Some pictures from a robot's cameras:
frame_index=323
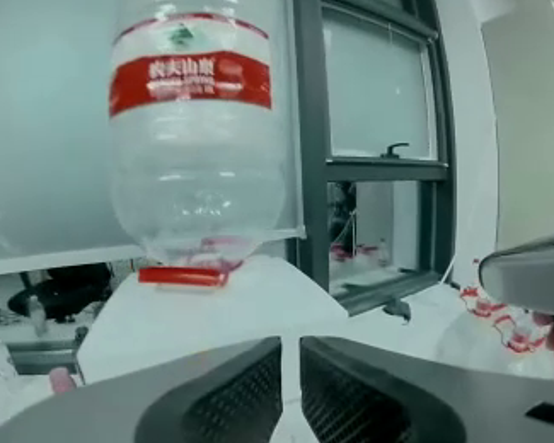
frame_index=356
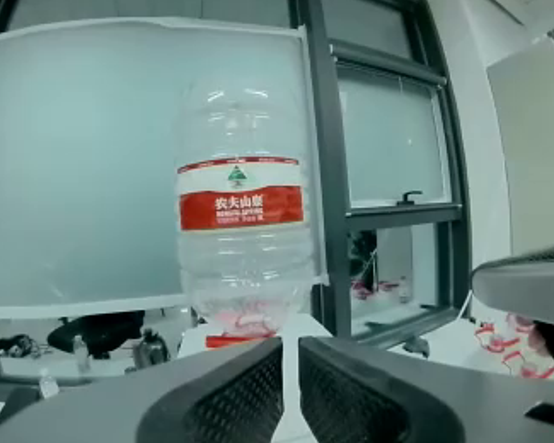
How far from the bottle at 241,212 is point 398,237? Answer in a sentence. A straight line from point 398,237 to the bottle at 241,212 would be 1.475 metres long.
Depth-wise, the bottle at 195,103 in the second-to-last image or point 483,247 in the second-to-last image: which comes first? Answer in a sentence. Between the bottle at 195,103 in the second-to-last image and point 483,247 in the second-to-last image, the one that comes first in depth is the bottle at 195,103 in the second-to-last image.
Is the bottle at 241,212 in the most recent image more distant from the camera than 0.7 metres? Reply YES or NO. NO.
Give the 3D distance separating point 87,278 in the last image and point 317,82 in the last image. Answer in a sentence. The 3D distance between point 87,278 in the last image and point 317,82 in the last image comes to 1.219 metres.
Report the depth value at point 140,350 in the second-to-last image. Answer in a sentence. Point 140,350 in the second-to-last image has a depth from the camera of 0.211 metres.
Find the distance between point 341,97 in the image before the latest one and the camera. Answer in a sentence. In camera coordinates, point 341,97 in the image before the latest one has a depth of 1.025 metres.
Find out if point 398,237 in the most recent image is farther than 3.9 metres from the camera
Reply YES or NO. NO.
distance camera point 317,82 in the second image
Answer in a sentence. The camera is separated from point 317,82 in the second image by 1.027 metres.
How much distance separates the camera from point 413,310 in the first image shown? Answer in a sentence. Point 413,310 in the first image shown sits 1.101 metres from the camera.
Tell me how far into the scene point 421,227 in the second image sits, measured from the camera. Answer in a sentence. The depth at point 421,227 in the second image is 1.530 metres.
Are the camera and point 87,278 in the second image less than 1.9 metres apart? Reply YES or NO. YES.
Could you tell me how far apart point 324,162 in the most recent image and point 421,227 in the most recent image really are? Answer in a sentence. The segment joining point 324,162 in the most recent image and point 421,227 in the most recent image has a length of 0.936 metres.
